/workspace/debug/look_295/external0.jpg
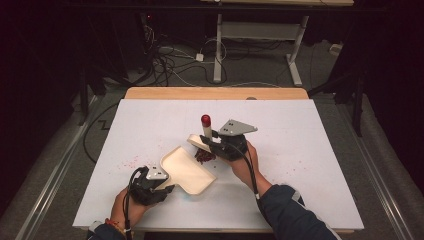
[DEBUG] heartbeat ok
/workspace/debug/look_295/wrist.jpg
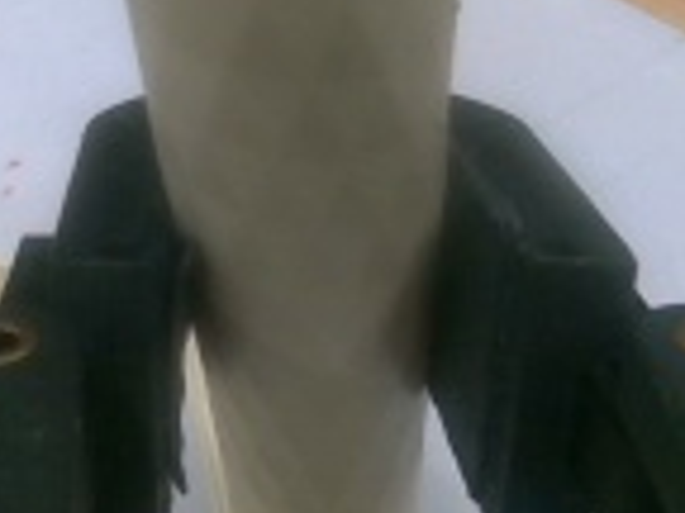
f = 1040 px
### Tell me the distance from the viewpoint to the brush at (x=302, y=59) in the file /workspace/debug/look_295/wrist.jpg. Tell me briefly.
Roughly 0.070 m from the viewpoint.

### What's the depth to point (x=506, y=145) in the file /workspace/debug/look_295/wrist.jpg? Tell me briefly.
Maybe 0.094 m.

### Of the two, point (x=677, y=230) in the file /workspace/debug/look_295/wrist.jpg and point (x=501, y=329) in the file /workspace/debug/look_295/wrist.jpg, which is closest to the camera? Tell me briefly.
Point (x=501, y=329) in the file /workspace/debug/look_295/wrist.jpg, by the look of it.

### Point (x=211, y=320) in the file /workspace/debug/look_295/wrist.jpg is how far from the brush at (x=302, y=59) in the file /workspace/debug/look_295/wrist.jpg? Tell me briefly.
Roughly 0.030 m in a straight line.

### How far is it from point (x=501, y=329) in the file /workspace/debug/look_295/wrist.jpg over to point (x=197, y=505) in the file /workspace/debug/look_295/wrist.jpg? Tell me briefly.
Straight line: 0.161 m.

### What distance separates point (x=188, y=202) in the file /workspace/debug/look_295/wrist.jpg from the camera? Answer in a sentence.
I'd estimate 0.083 m.

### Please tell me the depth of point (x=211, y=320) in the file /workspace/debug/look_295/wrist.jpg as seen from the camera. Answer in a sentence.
It's roughly 0.091 m from the lens.

